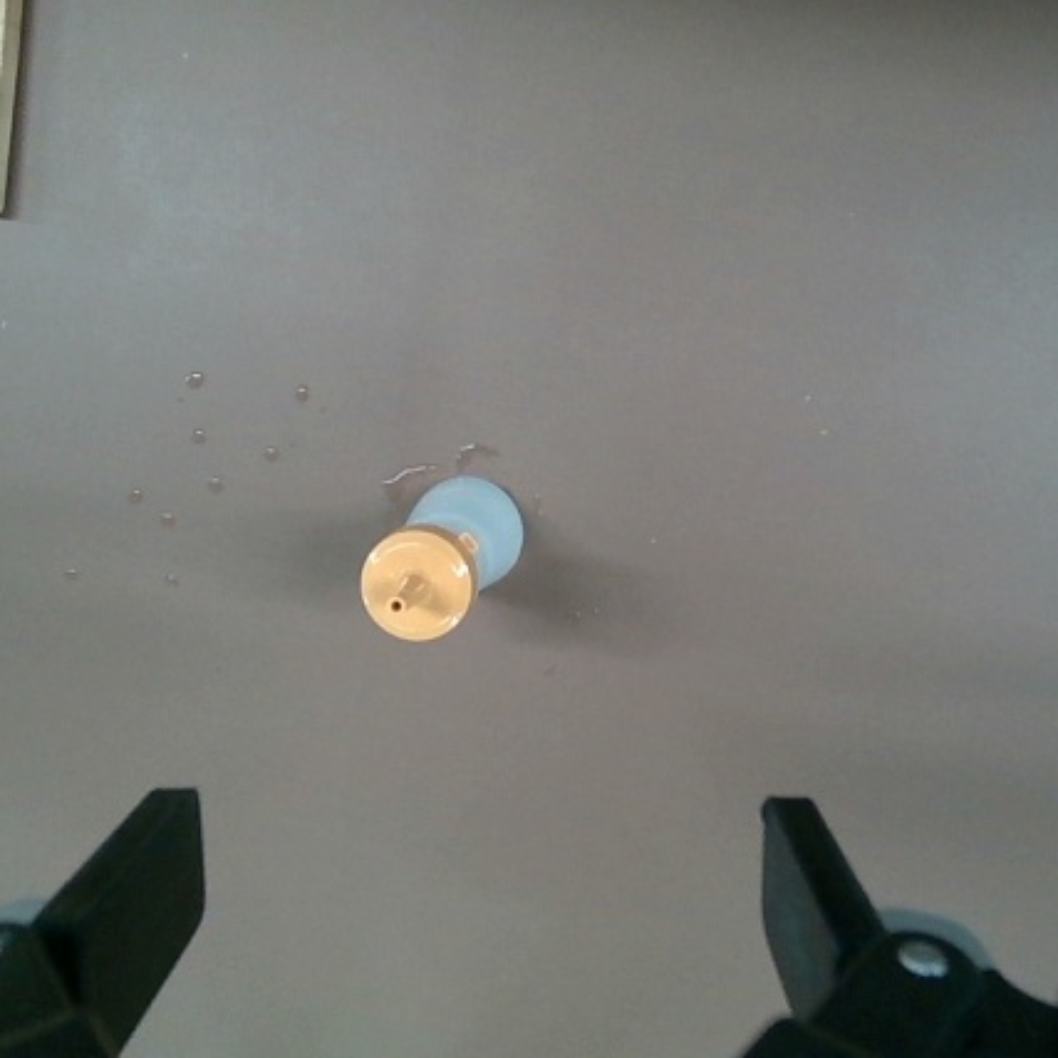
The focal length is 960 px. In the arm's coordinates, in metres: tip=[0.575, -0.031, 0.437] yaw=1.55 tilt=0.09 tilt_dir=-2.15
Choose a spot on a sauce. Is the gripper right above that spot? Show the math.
Sauce: pixel (439, 563)
Spot straight below the gripper: (582, 512)
Error right in the picture ≈ -0.061 m
Error up in the picture ≈ -0.004 m
Picture right, in the arm's axes = (cos(yaw), sin(yaw)) = (cos(1.55), sin(1.55)) = (0.021, 1.000)
Picture up, in the arm's axes = (-sin(yaw), cos(yaw)) = (-1.000, 0.021)
Move = error right · picture right + error up · picture up = -0.061 · (0.021, 1.000) + (-0.004) · (-1.000, 0.021) = (0.003, -0.061) m
New position = tip + move = (0.575, -0.031) + (0.003, -0.061) = (0.578, -0.092) m
Length of the move = √(0.003² + (-0.061)²) = 0.061 m
Lined up (within 0.02 m)? 0.061 ≥ 0.02, so no
